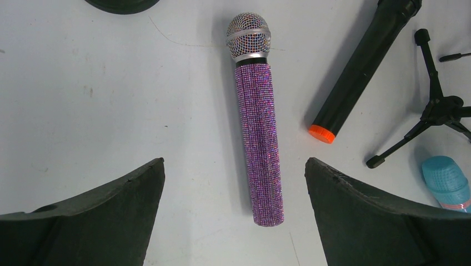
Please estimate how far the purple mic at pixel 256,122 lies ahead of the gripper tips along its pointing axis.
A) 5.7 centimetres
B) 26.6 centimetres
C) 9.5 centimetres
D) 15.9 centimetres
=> C)
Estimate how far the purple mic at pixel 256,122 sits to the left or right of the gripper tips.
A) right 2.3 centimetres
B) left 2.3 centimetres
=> A)
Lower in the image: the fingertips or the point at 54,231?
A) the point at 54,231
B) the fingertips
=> A)
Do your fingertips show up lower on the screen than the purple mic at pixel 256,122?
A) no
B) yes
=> B)
